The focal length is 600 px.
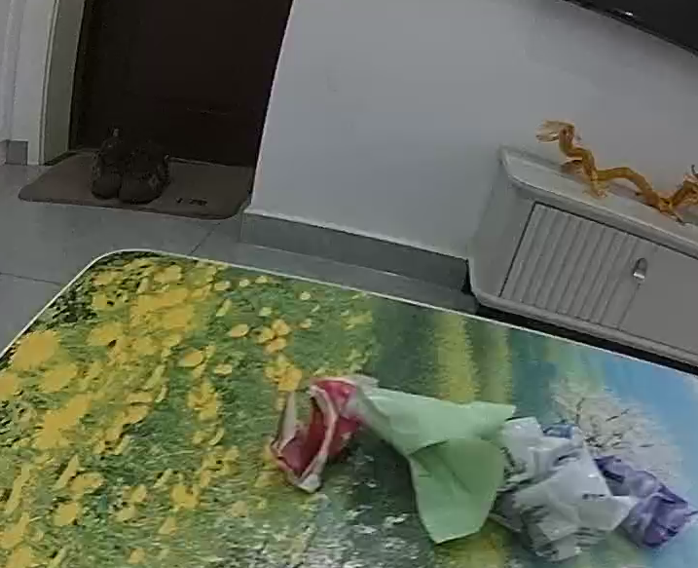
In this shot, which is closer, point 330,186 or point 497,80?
point 497,80

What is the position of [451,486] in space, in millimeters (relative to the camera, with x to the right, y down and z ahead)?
(47, 95, 265)

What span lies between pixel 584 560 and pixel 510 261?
1.026m

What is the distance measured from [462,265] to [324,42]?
693 mm

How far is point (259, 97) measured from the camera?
6.813 ft

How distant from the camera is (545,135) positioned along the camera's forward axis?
4.095 ft

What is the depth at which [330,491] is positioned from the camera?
0.279 m

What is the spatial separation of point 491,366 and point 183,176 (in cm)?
181.7

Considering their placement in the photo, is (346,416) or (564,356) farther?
(564,356)

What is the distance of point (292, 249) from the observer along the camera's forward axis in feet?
5.377

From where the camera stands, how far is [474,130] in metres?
1.435

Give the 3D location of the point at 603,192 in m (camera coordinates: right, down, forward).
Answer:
(0.546, -0.222, 1.236)

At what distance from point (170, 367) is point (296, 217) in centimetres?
128.8

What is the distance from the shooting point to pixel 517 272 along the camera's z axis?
124.8 cm

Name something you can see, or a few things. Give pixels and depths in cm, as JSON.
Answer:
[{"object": "crumpled wrappers", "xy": [488, 467], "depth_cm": 25.2}]

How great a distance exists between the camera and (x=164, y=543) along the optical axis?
236 millimetres

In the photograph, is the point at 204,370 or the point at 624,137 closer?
the point at 204,370

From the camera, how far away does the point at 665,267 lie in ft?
3.889
